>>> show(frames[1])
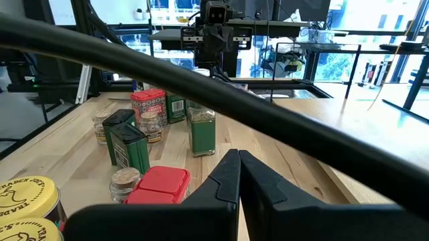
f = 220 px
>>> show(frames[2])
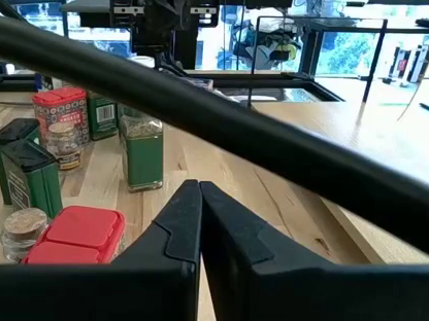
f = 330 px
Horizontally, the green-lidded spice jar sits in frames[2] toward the left.
